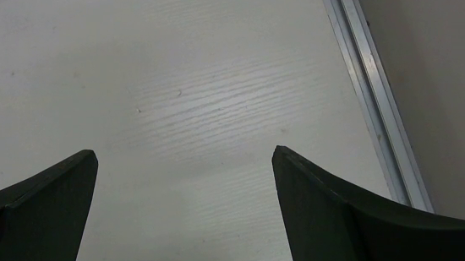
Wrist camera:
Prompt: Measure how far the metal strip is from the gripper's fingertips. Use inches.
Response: 8.6 inches

